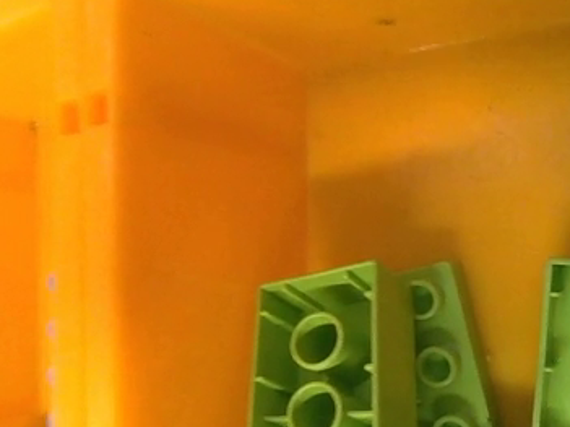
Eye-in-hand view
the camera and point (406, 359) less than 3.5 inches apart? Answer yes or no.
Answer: no
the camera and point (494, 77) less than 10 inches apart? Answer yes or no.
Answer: yes
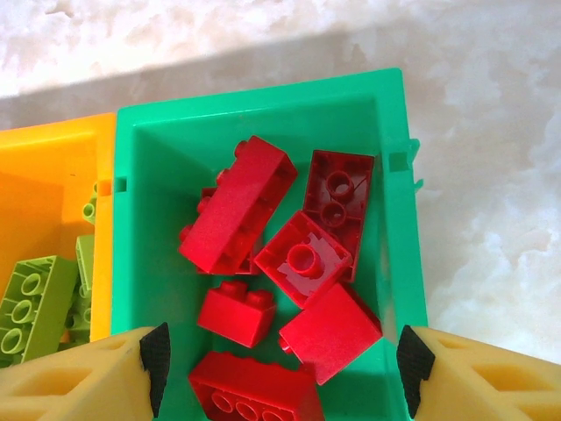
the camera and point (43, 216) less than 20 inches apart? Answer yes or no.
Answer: yes
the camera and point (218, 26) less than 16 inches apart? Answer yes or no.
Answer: yes
